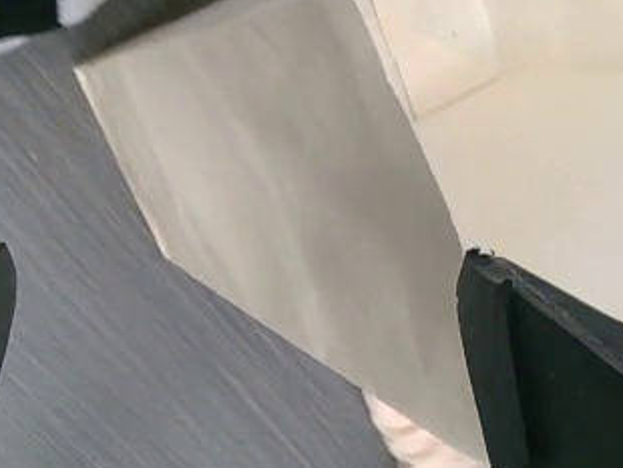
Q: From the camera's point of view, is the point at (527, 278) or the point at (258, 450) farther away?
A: point at (258, 450)
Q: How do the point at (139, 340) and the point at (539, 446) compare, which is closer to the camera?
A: point at (539, 446)
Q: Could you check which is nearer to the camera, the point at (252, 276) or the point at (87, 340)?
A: point at (252, 276)
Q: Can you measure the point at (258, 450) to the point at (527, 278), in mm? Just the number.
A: 402
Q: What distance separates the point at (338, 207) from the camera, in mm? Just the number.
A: 206
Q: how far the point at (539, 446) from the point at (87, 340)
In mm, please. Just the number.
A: 360
